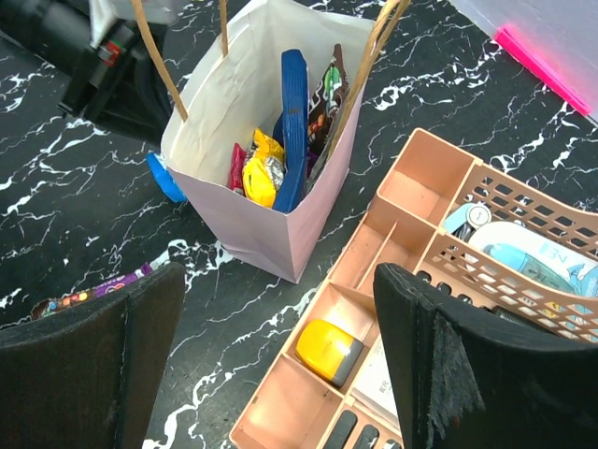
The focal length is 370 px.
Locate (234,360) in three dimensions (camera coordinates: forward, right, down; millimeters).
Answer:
(368, -65, 133)

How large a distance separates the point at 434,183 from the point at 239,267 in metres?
0.235

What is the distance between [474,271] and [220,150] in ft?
0.846

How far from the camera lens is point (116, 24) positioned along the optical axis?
25.6cm

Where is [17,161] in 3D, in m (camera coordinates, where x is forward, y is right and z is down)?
(0.440, -0.342, -0.081)

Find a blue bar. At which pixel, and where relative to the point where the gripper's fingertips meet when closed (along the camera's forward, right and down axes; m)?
(293, 122), offset (0.105, 0.004, -0.090)

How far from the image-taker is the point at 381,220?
0.363m

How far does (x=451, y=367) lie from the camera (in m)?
0.081

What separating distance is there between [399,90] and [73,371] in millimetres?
480

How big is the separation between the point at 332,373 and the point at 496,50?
0.470 m

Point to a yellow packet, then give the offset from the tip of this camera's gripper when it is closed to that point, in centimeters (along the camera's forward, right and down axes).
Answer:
[262,173], offset (13.6, -2.1, -5.9)

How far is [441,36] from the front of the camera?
1.634 feet

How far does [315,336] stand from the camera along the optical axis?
32.4 centimetres

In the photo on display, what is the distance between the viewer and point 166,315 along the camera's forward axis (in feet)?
0.420

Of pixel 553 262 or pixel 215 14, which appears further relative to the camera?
pixel 215 14

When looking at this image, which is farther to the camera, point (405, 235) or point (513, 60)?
point (513, 60)

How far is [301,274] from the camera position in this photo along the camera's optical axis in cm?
38.5

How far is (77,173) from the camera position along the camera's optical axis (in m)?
0.434

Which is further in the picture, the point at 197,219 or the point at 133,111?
the point at 197,219
